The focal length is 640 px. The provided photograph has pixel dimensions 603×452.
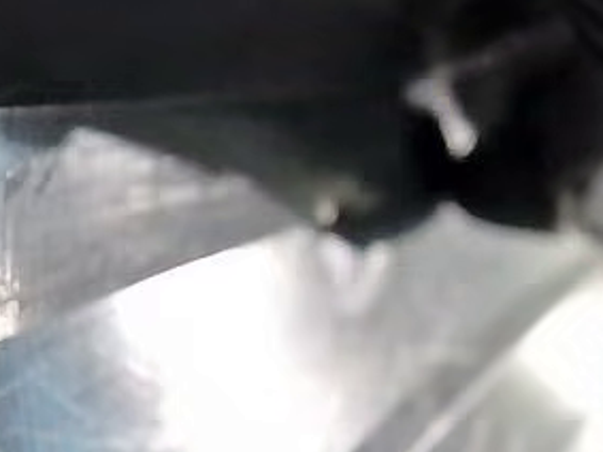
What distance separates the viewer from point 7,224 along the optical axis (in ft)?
0.278

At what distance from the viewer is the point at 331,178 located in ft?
0.440

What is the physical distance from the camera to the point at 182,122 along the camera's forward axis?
0.359 ft

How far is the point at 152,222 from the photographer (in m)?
0.101

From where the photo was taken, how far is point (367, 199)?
5.50 inches

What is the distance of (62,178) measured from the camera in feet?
0.303

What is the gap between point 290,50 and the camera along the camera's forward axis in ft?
0.360

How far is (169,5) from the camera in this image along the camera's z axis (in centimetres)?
8.5

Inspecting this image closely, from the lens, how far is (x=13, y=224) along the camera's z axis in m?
0.085
